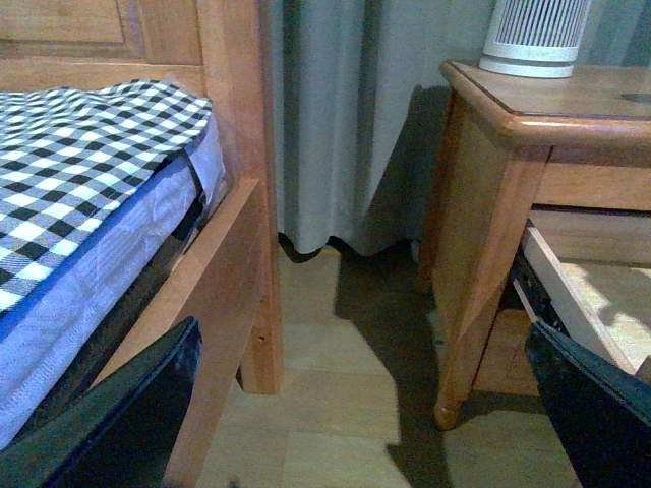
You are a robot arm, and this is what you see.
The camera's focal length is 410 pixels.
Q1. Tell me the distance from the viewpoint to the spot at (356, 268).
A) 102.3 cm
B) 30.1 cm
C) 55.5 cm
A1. A) 102.3 cm

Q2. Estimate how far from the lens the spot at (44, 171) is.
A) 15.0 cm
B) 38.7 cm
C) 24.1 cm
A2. C) 24.1 cm

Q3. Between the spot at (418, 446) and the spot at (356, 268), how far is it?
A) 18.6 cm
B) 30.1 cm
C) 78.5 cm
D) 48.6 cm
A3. D) 48.6 cm

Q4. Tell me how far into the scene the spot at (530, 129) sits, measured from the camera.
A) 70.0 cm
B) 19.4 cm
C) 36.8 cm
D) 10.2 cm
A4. C) 36.8 cm

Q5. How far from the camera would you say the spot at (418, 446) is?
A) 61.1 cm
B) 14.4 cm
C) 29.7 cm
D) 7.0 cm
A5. A) 61.1 cm

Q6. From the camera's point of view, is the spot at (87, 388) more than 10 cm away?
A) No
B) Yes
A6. B) Yes

